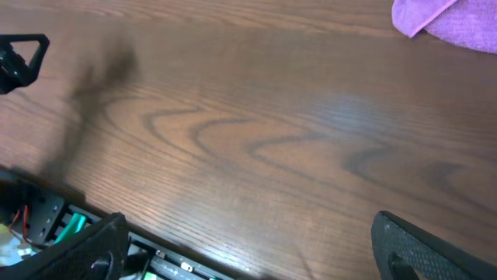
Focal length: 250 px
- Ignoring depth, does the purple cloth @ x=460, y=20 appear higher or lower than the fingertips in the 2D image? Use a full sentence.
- The purple cloth @ x=460, y=20 is higher in the 2D image.
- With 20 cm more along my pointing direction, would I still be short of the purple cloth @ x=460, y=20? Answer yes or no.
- yes
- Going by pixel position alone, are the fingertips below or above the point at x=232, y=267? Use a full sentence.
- The fingertips appear above the point at x=232, y=267 in the picture.
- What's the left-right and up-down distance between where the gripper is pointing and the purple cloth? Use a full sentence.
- Lining up the fingers on the purple cloth means moving them 28.2 cm right and 7.6 cm up.
